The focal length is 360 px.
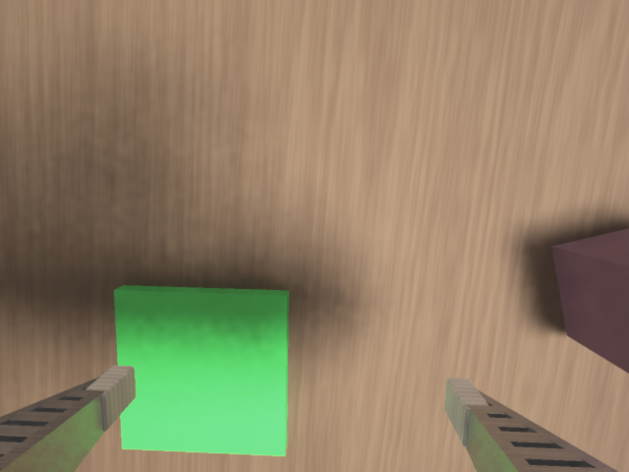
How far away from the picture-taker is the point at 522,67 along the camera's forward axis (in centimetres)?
14.7

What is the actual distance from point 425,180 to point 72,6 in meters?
0.166

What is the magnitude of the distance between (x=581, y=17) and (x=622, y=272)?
4.07 inches

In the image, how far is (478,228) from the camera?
0.156 m

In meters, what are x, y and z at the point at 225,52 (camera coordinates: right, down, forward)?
(-0.037, -0.077, 0.150)

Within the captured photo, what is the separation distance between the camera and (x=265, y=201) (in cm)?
15.8

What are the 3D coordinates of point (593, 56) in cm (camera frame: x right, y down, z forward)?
(11.3, -7.3, 14.5)

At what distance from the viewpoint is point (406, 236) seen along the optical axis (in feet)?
0.517

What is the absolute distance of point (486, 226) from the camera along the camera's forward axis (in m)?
0.156

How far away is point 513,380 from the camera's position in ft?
0.540

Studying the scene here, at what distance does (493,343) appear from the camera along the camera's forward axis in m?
0.163

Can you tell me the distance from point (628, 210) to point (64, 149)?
0.246m

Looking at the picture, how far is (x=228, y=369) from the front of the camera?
16.0 cm

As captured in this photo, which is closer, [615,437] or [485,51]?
[485,51]

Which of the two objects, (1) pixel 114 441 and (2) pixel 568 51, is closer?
(2) pixel 568 51

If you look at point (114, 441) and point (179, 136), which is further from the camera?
point (114, 441)

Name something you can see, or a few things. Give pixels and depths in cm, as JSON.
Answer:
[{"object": "tile", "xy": [204, 369], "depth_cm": 16.1}]
